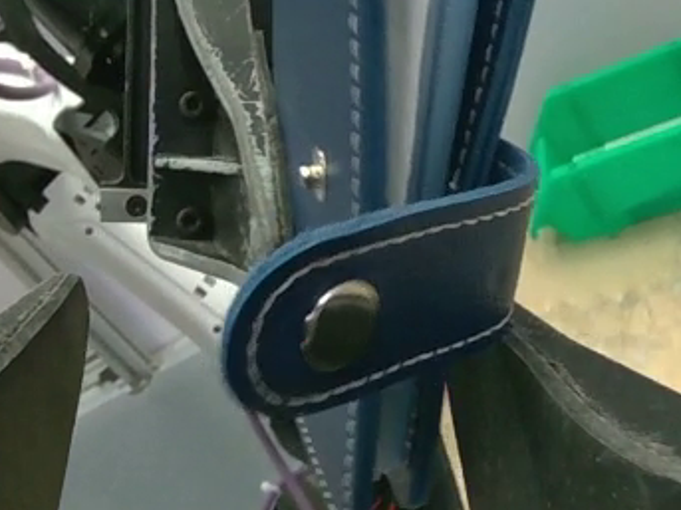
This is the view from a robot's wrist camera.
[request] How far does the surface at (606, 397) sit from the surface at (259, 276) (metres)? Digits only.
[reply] 0.038
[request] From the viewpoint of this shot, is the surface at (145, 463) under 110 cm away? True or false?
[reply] True.
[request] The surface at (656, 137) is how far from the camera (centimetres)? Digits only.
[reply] 63.2
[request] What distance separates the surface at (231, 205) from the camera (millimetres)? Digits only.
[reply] 208
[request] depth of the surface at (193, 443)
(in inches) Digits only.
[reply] 31.8
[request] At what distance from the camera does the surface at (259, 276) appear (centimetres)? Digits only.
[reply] 9.0
